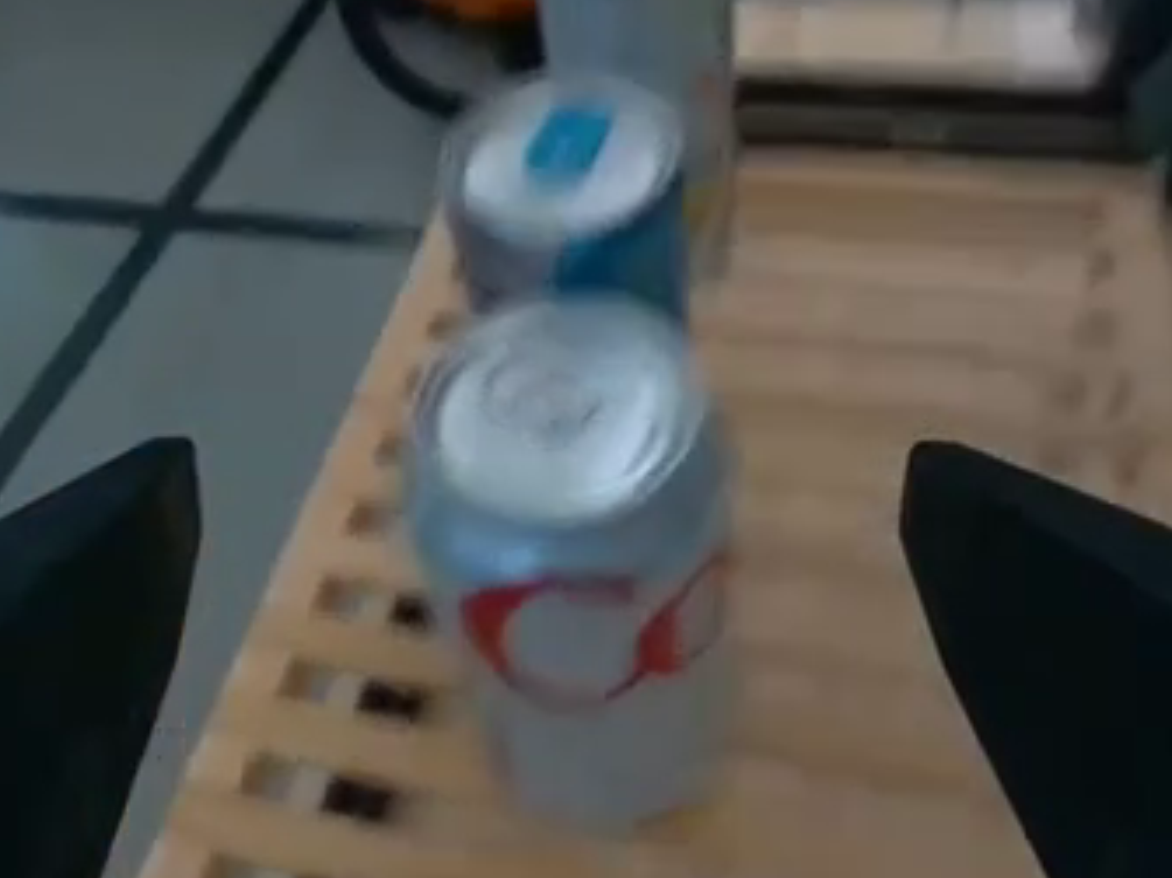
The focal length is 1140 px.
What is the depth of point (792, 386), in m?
0.35
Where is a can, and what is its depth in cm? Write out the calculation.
Pixel: (572, 456)
Opposite edges: (425, 569), (726, 563)
Apparent size = √((726 − 425)² + (569 − 563)²) = 301 px
Physical size ≈ 5.4 cm
Depth = focal length × physical size / apparent size = 1140 × 5.4 / 301 = 20.5 cm
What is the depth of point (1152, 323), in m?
0.35
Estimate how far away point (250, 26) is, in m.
2.67
